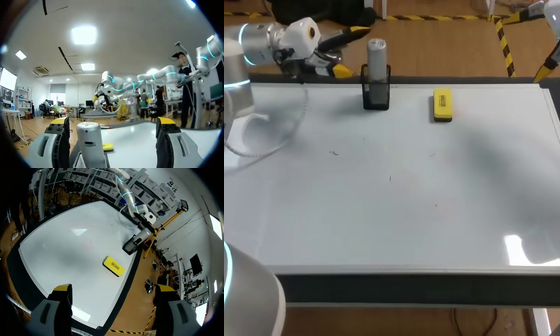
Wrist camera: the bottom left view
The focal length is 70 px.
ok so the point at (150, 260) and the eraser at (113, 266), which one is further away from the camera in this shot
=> the point at (150, 260)
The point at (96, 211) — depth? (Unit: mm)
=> 524 millimetres
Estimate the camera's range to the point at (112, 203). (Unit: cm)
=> 72.3 centimetres
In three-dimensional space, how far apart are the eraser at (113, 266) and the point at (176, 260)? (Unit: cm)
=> 259.0 centimetres
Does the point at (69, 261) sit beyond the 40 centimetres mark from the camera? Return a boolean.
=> false
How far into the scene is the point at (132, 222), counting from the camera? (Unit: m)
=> 0.738 metres
